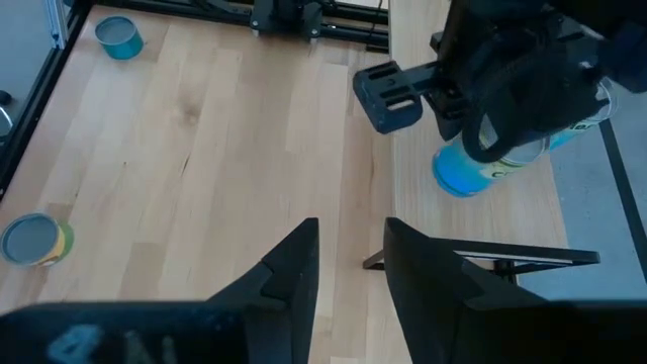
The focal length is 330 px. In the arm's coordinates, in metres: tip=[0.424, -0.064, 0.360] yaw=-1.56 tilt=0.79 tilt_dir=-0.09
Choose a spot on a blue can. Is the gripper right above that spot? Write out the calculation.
Blue can: at (468, 170)
Going straight down, the gripper lands at: (304, 302)
Offset right in the picture ≈ 0.153 m
Offset up in the picture ≈ 0.112 m
Picture right, in the arm's axes = (cos(yaw), sin(yaw)) = (cos(-1.56), sin(-1.56)) = (0.011, -1.000)
Picture up, in the arm's axes = (-sin(yaw), cos(yaw)) = (1.000, 0.011)
Move = offset right × picture right + offset up × picture up = 0.153 × (0.011, -1.000) + 0.112 × (1.000, 0.011) = (0.114, -0.152) m
Goal = tip + move = (0.424, -0.064) + (0.114, -0.152) = (0.538, -0.216) m
Length of the move = √(0.114² + (-0.152)²) = 0.190 m
Lined up (within 0.02 m)? 0.190 ≥ 0.02, so no
